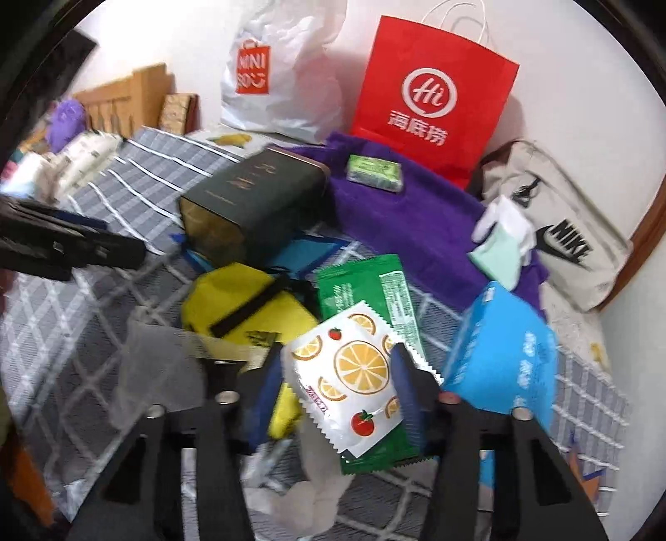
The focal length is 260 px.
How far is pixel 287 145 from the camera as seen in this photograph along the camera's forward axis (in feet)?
1.28

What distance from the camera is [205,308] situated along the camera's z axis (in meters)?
0.15

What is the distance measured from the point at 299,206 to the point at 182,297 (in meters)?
0.12

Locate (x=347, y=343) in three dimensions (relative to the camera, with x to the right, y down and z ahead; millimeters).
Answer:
(4, 30, 124)

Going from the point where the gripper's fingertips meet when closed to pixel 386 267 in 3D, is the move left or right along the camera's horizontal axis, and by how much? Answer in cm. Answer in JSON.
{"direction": "right", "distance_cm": 2.9}

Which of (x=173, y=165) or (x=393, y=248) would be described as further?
(x=173, y=165)

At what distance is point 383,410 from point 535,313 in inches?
6.43

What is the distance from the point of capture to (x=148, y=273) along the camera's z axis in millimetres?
172

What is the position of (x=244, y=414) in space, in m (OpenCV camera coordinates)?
(-0.028, 0.039, 0.065)

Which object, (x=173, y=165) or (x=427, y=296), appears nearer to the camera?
(x=427, y=296)

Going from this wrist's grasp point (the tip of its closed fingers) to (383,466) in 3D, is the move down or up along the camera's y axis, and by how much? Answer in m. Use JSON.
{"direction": "down", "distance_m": 0.049}

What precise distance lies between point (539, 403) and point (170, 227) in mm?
338

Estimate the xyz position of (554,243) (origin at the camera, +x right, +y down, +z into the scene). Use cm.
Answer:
(34.0, -6.3, 29.3)

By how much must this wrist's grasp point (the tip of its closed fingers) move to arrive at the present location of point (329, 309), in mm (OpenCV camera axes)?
(-7, -21, 17)

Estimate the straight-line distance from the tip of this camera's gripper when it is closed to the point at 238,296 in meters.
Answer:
0.08

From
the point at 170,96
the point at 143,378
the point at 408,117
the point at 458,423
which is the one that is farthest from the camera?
the point at 170,96

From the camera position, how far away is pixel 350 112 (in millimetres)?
412

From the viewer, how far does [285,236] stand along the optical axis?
212mm

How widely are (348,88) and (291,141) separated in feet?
0.59

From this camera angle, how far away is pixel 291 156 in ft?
0.73

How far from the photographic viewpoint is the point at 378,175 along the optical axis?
32.0 cm

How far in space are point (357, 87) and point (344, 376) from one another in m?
0.53

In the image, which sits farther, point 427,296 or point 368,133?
point 368,133

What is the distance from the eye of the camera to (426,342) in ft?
0.66

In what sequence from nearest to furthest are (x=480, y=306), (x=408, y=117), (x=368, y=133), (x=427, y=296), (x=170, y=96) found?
(x=480, y=306)
(x=427, y=296)
(x=408, y=117)
(x=368, y=133)
(x=170, y=96)

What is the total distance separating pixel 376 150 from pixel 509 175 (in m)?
0.23

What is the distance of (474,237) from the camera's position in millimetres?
311
